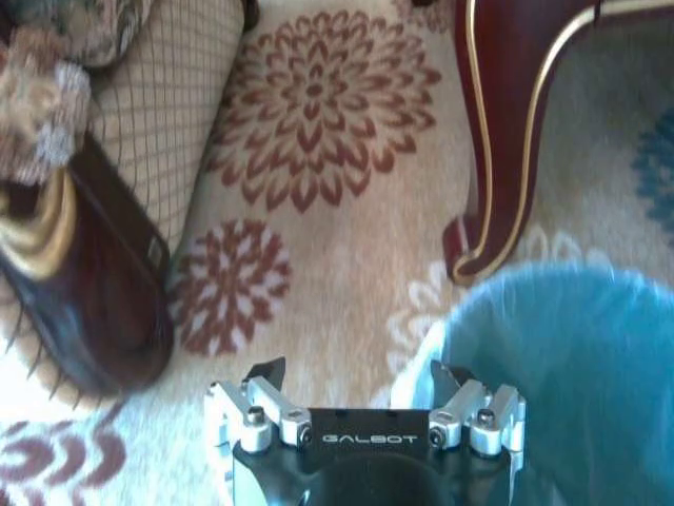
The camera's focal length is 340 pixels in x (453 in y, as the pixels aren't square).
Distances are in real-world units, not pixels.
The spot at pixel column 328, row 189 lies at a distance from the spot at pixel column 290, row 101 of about 26.2cm.
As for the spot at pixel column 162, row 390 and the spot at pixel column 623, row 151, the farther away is the spot at pixel column 623, row 151.
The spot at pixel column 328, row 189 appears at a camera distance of 75.1cm.
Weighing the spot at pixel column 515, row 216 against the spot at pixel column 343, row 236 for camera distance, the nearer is the spot at pixel column 515, row 216.
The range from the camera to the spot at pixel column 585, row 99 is 77.2cm.
